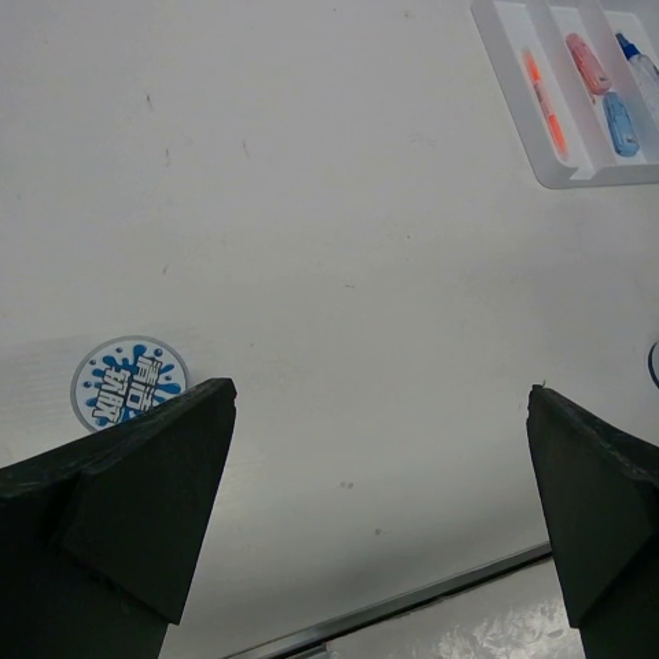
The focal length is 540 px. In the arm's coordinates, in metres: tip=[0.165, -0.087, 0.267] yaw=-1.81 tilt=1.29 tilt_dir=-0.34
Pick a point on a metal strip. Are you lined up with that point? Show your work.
Metal strip: pixel (413, 597)
Where the gripper would land if lowered vertically: (272, 491)
Gap right in the picture ≈ 0.104 m
Gap up in the picture ≈ -0.069 m
Picture right, in the arm's axes = (cos(yaw), sin(yaw)) = (cos(-1.81), sin(-1.81)) = (-0.237, -0.972)
Picture up, in the arm's axes = (-sin(yaw), cos(yaw)) = (0.972, -0.237)
Move = gap right × picture right + gap up × picture up = 0.104 × (-0.237, -0.972) + (-0.069) × (0.972, -0.237) = (-0.092, -0.085) m
New position = tip + move = (0.165, -0.087) + (-0.092, -0.085) = (0.073, -0.172) m
Distance to move = √((-0.092)² + (-0.085)²) = 0.125 m
Lined up (within 0.02 m)? 0.125 ≥ 0.02, so no
